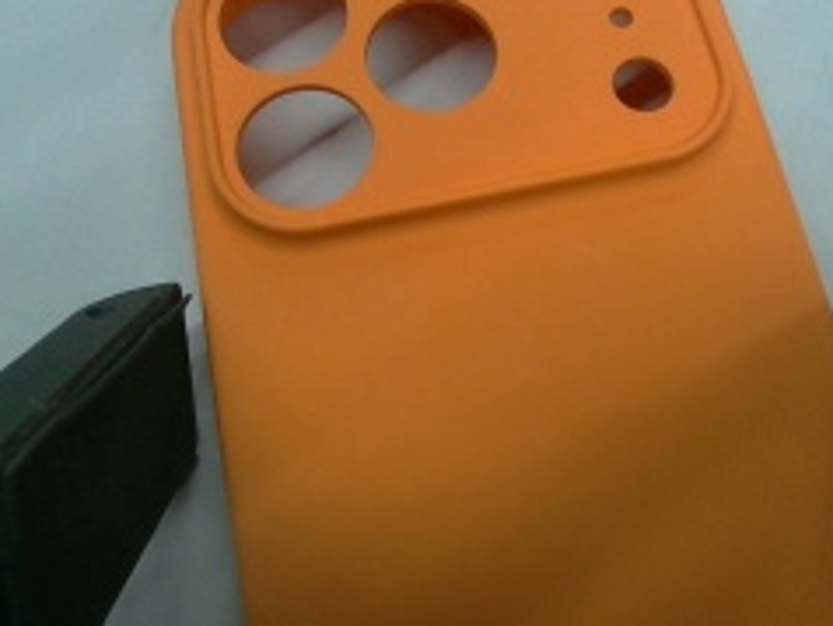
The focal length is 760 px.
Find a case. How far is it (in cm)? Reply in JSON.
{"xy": [523, 344], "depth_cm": 9.1}
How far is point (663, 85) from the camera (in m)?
0.102
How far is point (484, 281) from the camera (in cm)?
9.3
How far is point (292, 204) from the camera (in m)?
0.108
